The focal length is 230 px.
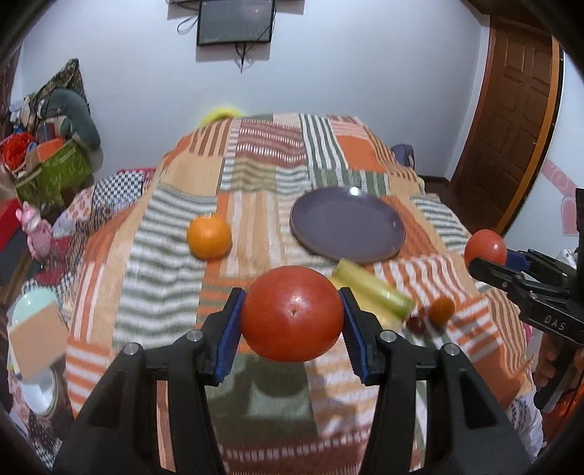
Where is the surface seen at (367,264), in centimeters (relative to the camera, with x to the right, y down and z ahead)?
(10.4, 4.0, 30.0)

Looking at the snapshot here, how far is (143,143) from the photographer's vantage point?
109.7 centimetres

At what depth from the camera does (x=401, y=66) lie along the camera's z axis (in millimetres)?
1097

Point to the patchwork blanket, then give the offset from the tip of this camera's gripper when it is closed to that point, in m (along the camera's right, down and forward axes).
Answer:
(255, 175), offset (-0.078, -0.161, 0.326)

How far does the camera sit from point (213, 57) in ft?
2.91

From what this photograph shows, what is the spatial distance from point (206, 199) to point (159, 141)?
1.12 m

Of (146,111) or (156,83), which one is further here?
(146,111)

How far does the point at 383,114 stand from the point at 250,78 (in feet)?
3.12

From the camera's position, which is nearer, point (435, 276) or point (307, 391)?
point (307, 391)

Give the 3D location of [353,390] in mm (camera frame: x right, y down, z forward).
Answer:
(57, 145, 170)

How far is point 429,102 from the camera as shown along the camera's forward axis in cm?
131.9

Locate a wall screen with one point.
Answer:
(235, 20)

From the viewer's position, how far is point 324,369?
0.19m

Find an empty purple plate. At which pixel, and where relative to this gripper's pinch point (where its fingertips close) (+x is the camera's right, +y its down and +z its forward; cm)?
(347, 225), offset (9.3, -5.3, 24.1)

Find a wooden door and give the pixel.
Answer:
[511,128]

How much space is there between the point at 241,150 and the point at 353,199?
10.72 inches

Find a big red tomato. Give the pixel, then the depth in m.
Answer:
[292,312], 0.085 m

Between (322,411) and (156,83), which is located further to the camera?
(156,83)

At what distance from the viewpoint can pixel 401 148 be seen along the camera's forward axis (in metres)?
1.37

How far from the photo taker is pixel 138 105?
0.92m

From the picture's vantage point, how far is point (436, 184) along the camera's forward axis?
1916 mm

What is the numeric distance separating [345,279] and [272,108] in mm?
1261

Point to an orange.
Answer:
(208, 236)
